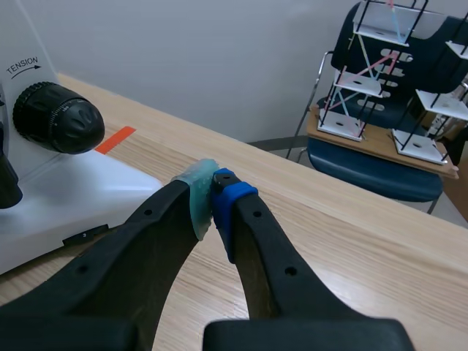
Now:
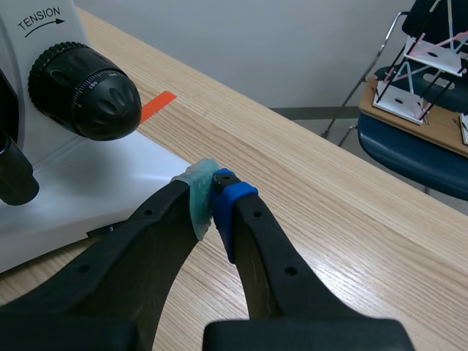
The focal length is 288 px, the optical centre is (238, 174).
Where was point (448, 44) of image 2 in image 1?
[367, 73]
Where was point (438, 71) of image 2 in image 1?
[366, 96]
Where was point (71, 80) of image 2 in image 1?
[48, 107]
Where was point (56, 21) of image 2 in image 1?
[35, 67]
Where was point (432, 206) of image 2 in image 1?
[358, 193]
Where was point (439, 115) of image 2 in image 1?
[375, 133]
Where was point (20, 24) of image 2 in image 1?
[8, 69]
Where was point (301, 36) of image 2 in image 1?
[247, 77]
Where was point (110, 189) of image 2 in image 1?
[82, 198]
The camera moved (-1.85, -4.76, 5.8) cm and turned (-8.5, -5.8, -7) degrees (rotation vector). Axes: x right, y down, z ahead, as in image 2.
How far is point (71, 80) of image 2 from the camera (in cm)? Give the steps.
Match in image 1: (48, 107)
Lens distortion: small
With the camera's turn undone = (48, 107) rotated by (8.5, 5.8, 7) degrees = (91, 44)
Disparity in y = 44 − 80 = -36 px
Pixels from centre = 44 − 174 = -130 px
Depth = (focal length × move down − pixels from centre × move ahead) ÷ disparity = (288 × (-4.76) − (-130) × 5.8) ÷ (-36) = (-1370.88 − (-754)) ÷ (-36) = -616.88 ÷ (-36) = 17.1 cm
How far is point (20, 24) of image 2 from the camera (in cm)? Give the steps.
Match in image 1: (8, 69)
Lens distortion: too large to triangulate
Depth ≈ 16.4 cm
